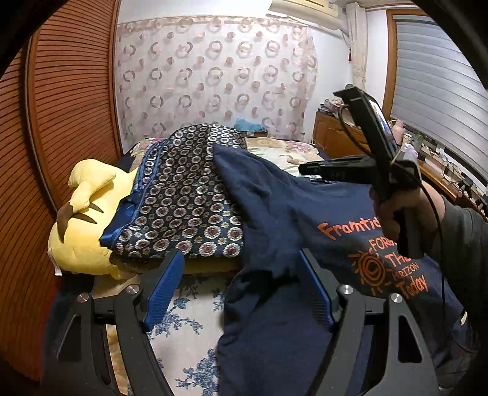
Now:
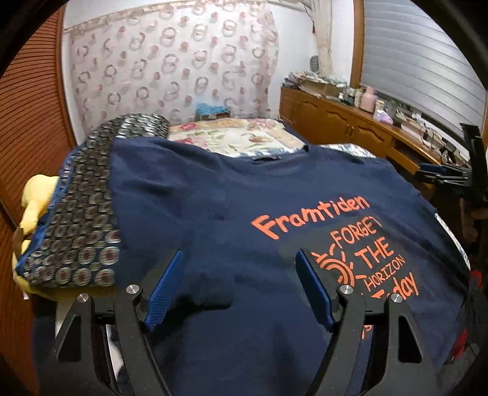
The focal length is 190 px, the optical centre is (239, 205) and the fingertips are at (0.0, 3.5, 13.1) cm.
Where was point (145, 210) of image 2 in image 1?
[254, 206]
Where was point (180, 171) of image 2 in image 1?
[267, 180]
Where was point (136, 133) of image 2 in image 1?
[223, 142]
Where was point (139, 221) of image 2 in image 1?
[252, 212]
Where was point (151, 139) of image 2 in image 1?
[243, 151]
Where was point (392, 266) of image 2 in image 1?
[410, 268]
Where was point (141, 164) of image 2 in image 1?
[245, 169]
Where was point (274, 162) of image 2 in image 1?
[326, 185]
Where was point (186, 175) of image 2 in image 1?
[270, 184]
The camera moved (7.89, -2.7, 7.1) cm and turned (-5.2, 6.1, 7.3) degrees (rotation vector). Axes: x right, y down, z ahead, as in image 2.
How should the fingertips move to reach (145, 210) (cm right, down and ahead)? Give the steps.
In image 1: (254, 206)
Lens distortion: too large to triangulate
Depth by eye ~ 15.8 cm
Right of the camera ~ -8.6 cm
Down from the camera ~ 0.4 cm
From the fingertips = (right, down, depth) - fingertips = (-8.6, 0.4, 15.8) - (0.0, 3.5, 13.1) = (-8.6, -3.1, 2.7) cm
Between the fingers? no
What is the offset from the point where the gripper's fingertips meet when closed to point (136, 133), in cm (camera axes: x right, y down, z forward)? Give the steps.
In image 1: (223, 142)
Lens distortion: too large to triangulate
Depth by eye ~ 24.5 cm
Right of the camera ~ -15.8 cm
Down from the camera ~ -11.2 cm
From the fingertips = (right, down, depth) - fingertips = (-15.8, -11.2, 24.5) - (0.0, 3.5, 13.1) = (-15.8, -14.7, 11.4) cm
Between the fingers? no
